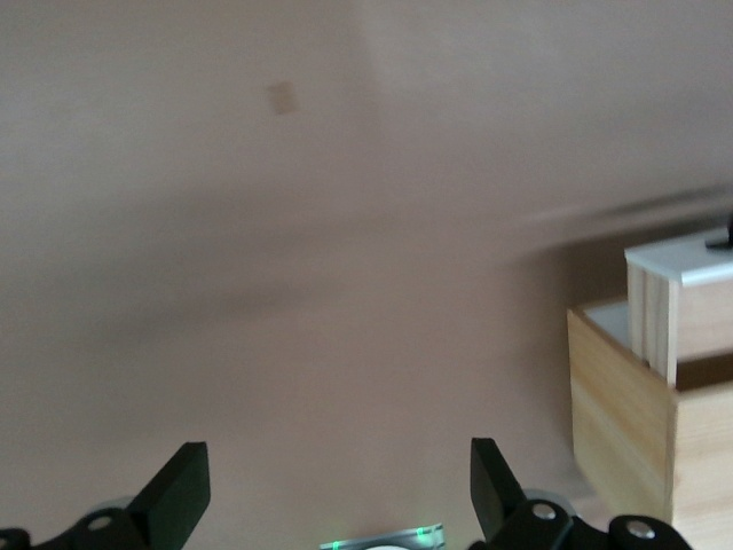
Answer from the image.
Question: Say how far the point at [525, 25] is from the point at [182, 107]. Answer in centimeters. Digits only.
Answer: 36.6

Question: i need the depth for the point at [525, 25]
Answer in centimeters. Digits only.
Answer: 45.5

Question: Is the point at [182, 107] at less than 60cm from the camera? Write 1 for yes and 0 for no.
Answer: 1

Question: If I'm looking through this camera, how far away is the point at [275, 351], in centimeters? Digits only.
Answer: 56.5

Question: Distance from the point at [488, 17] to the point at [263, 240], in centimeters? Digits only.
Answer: 33.6

